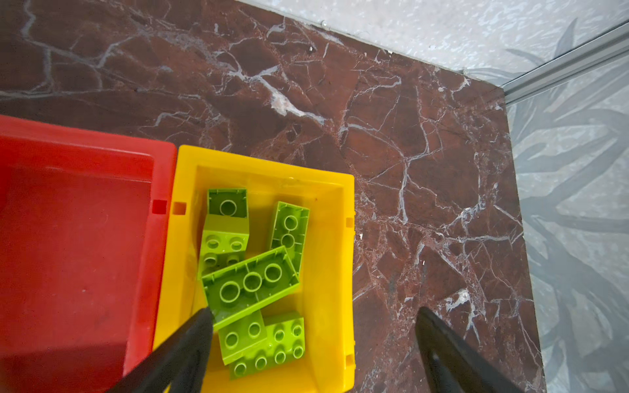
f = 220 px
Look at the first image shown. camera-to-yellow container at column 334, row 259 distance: 169 mm
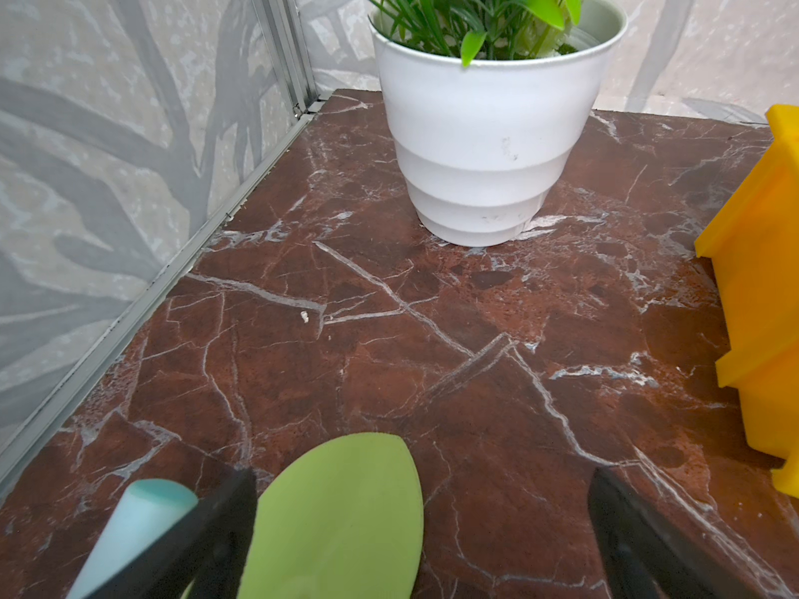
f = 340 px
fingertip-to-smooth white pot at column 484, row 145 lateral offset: 33 mm to the right
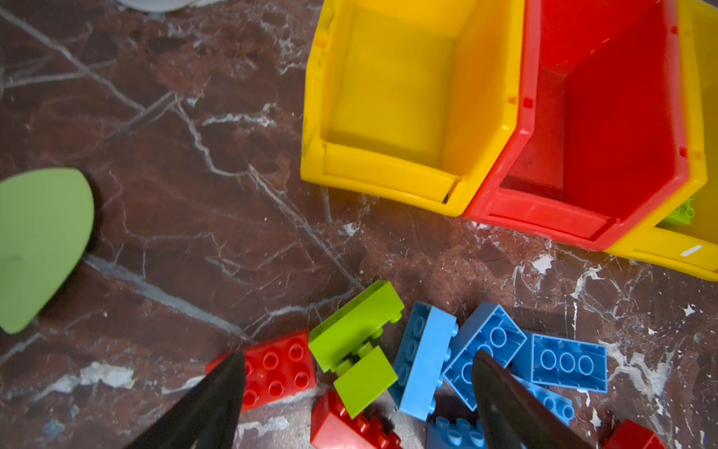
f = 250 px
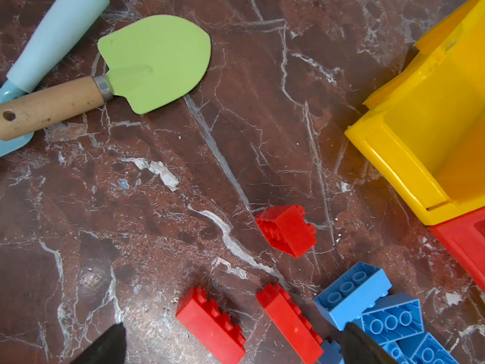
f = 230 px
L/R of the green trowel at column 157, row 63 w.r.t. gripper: left
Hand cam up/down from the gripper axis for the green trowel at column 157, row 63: up
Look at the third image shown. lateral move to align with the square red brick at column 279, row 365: 49 mm to the left
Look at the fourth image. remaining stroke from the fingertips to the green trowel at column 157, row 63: 188 mm
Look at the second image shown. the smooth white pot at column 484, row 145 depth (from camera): 165 mm
